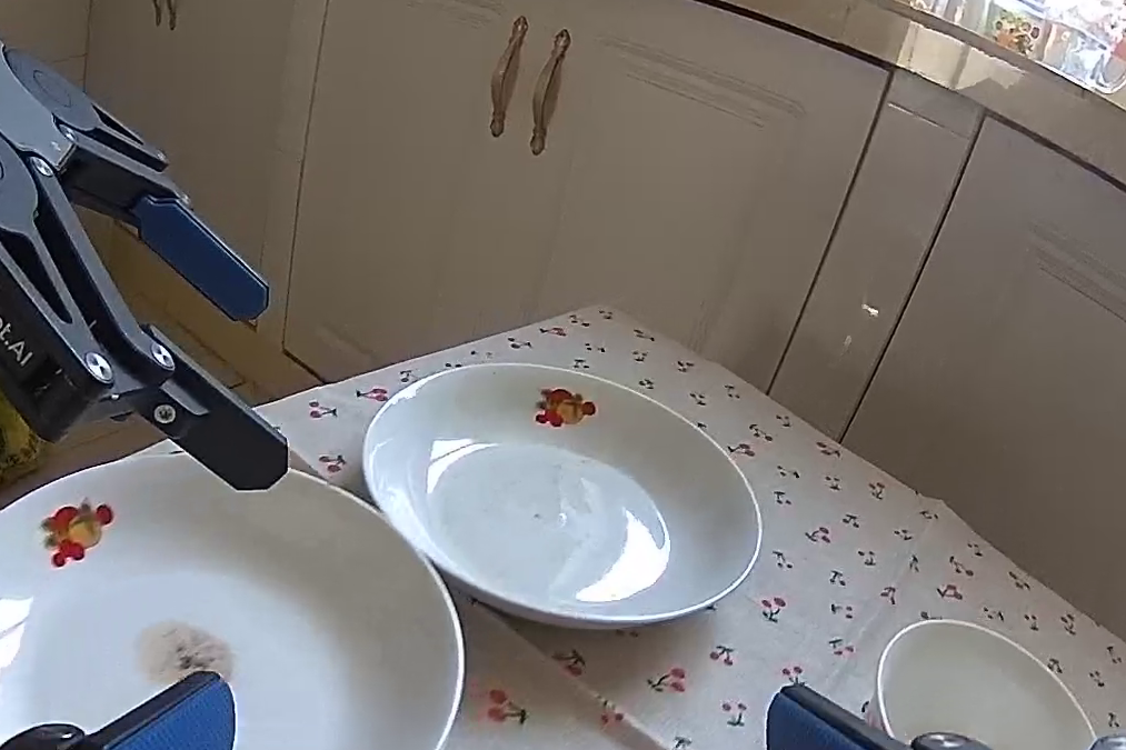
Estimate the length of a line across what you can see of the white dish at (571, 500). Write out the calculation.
True size: about 17.8 cm
Edges: (363, 447), (758, 546)
Apparent size = sqrt((758 - 363)^2 + (546 - 447)^2) = 407 px
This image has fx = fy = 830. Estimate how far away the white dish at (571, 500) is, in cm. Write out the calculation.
Depth = focal length * true size / apparent size = 830 * 17.8 / 407 = 36.3 cm
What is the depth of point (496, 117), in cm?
87.0
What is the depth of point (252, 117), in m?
1.15
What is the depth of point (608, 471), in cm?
42.0
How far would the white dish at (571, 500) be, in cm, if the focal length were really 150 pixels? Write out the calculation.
Depth = focal length * true size / apparent size = 150 * 17.8 / 407 = 6.6 cm
